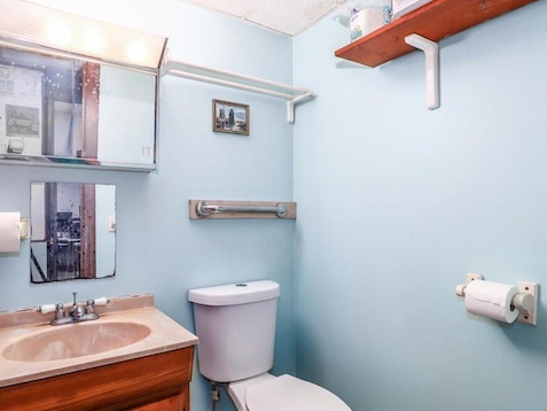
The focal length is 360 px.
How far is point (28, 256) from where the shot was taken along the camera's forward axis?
123 centimetres

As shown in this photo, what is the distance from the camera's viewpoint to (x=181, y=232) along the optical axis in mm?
1599

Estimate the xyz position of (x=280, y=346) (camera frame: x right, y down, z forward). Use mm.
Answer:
(33, 768, 1923)

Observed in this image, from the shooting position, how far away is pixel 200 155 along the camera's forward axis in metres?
1.67

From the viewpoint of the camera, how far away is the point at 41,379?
860mm

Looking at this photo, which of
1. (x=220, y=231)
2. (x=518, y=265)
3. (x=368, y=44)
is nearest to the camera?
(x=518, y=265)

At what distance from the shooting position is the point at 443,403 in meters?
1.35

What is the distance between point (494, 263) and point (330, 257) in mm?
722

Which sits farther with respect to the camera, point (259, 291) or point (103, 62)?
point (259, 291)

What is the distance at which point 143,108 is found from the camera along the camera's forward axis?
144cm

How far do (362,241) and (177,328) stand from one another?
908 millimetres

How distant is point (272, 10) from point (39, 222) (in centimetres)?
141

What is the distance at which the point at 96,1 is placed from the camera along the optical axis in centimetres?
141

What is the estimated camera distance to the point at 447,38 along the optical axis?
138cm

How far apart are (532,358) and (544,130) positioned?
0.69 m

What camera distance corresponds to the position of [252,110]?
1.86 metres

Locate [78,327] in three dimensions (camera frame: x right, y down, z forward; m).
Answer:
(-0.71, 0.45, 1.23)

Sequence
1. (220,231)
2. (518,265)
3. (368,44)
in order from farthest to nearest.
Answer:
(220,231) → (368,44) → (518,265)

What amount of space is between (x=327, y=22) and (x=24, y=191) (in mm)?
1578

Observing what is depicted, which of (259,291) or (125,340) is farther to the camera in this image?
(259,291)

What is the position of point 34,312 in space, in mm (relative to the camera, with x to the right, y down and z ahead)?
(-875, 393, 1216)

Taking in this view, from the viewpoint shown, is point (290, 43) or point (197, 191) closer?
point (197, 191)

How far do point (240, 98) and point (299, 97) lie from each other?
1.07 ft
